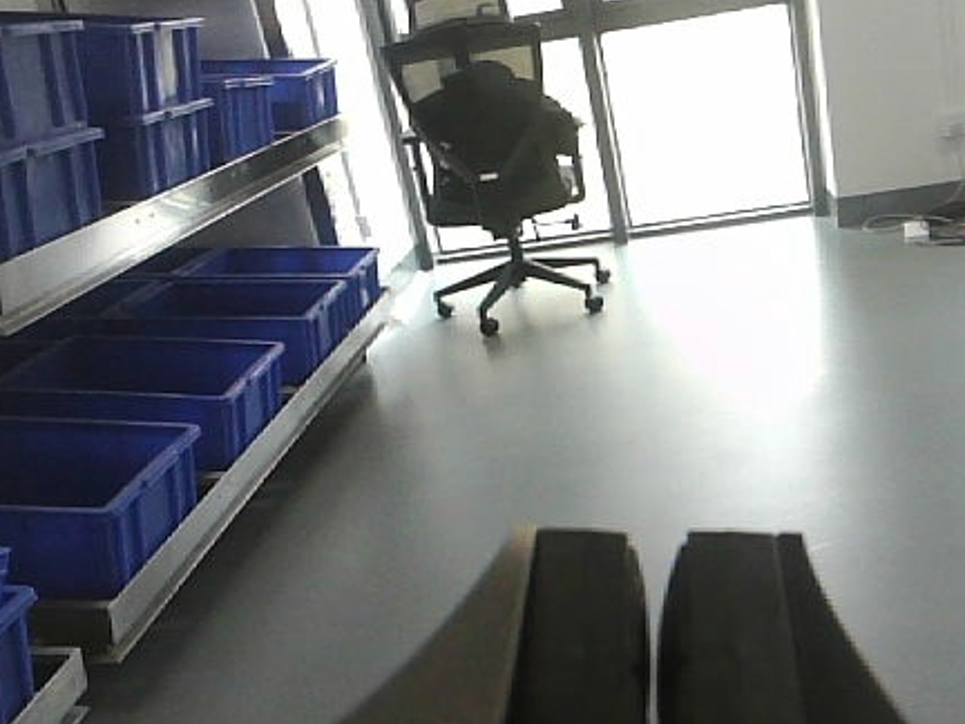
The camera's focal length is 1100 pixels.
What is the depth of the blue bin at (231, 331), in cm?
261.5
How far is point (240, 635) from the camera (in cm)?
205.4
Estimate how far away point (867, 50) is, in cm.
406.5
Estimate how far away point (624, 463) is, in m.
2.527
